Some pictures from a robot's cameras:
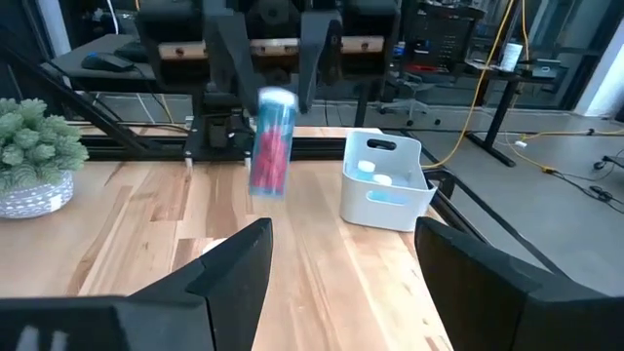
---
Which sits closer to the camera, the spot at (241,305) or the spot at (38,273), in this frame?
The spot at (241,305)
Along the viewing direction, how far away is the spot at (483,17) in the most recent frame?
82.9 inches
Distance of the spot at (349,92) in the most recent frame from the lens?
138.1 inches
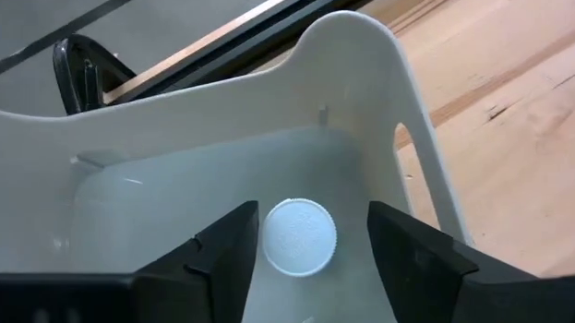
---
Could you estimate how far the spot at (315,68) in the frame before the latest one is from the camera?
9.1 inches
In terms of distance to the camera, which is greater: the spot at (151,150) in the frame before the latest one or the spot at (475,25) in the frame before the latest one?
The spot at (475,25) in the frame before the latest one
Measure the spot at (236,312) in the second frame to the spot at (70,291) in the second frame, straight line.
2.1 inches
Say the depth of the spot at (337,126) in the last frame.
6.8 inches
